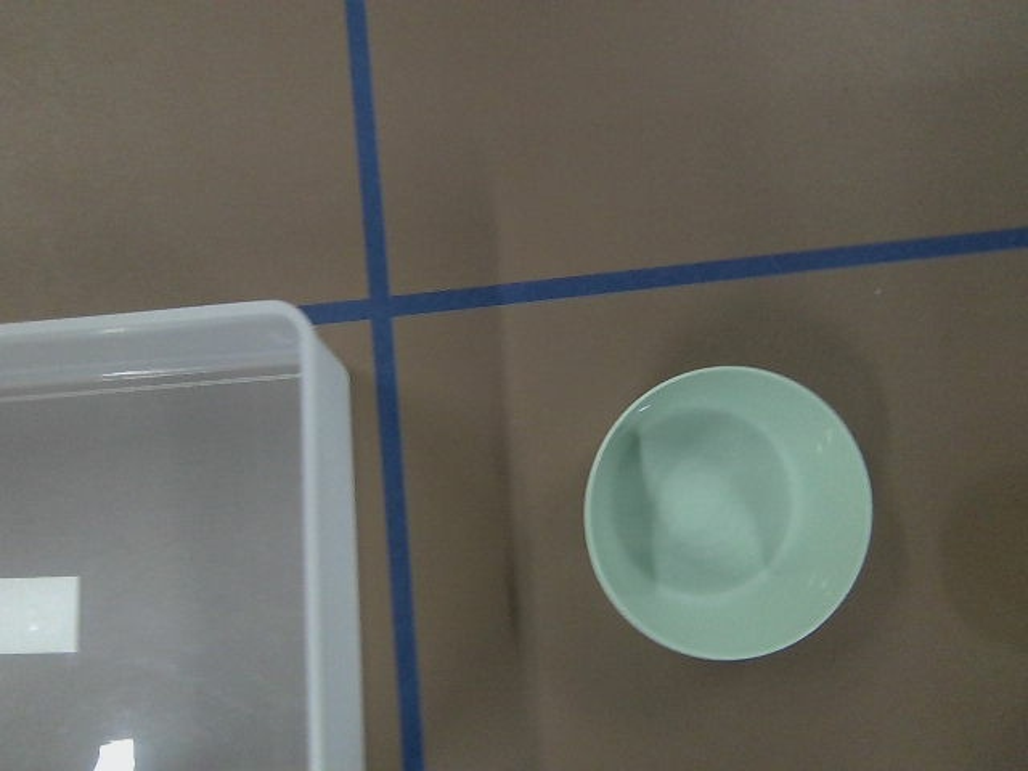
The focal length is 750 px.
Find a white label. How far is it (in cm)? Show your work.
Pixel: (37, 606)
Edges: (39, 577), (39, 652)
Size in pixels = 652 - 577 = 75 px
True size ≈ 3.5 cm
Depth = focal length · true size / size in pixels = 750 · 3.5 / 75 = 35.0 cm
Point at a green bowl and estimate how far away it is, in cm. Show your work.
Pixel: (730, 485)
Edges: (728, 367), (728, 659)
Size in pixels = 659 - 367 = 292 px
True size ≈ 12.6 cm
Depth = focal length · true size / size in pixels = 750 · 12.6 / 292 = 32.4 cm
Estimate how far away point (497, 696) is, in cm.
34.6
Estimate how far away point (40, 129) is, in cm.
35.7
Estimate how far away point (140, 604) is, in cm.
34.5
